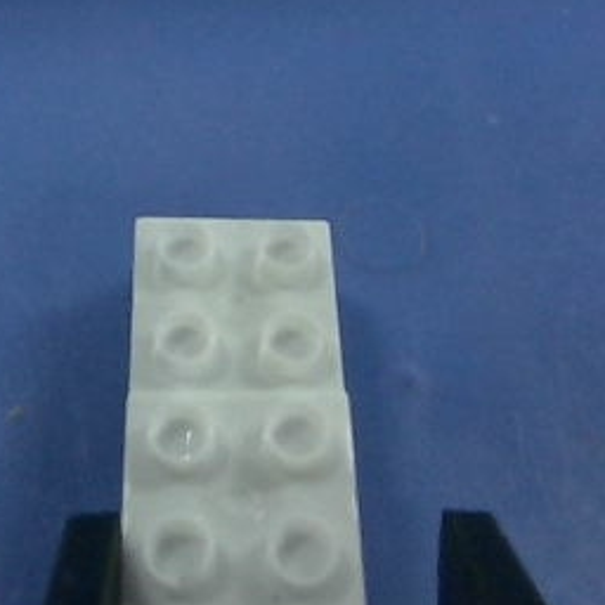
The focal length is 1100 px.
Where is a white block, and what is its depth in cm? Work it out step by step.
Pixel: (237, 509)
Endpoints: (126, 437), (350, 437)
Size in the image = 350 - 126 = 224 px
Actual size ≈ 3.2 cm
Depth = focal length × actual size / size in the image = 1100 × 3.2 / 224 = 15.7 cm
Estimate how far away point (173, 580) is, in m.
0.14
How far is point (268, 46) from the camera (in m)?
0.23
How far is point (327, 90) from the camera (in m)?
0.22
